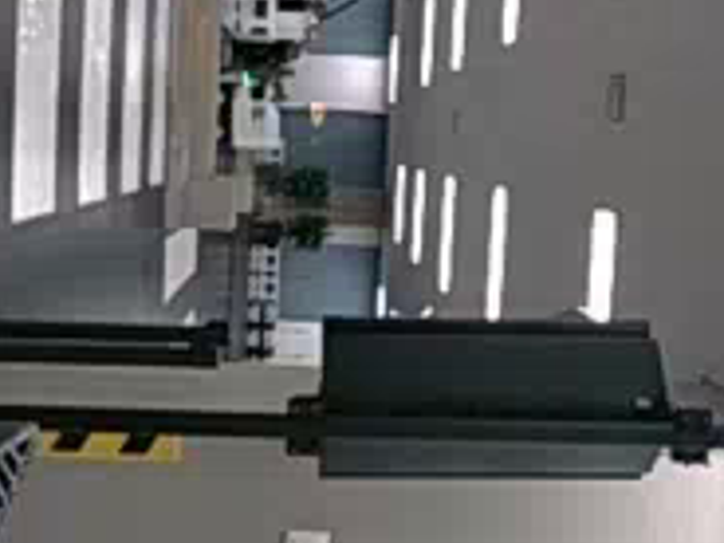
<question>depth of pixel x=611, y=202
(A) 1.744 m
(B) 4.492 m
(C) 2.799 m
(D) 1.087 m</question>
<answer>B</answer>
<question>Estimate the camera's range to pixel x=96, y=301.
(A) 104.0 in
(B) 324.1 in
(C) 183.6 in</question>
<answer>C</answer>
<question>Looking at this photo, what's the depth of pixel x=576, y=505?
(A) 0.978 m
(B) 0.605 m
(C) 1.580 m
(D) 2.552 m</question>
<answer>D</answer>
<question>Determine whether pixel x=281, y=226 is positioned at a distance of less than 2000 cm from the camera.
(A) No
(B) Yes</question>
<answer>B</answer>
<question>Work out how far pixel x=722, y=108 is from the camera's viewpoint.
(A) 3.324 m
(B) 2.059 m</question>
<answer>A</answer>
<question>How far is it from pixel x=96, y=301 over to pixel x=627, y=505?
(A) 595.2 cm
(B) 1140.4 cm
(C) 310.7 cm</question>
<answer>C</answer>
